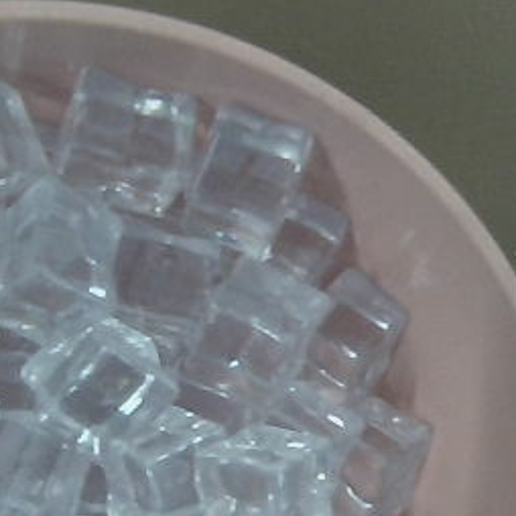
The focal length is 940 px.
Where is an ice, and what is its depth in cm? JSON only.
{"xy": [126, 133], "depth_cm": 18.6}
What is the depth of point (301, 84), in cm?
17.3
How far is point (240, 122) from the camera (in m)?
0.187
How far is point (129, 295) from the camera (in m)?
0.196
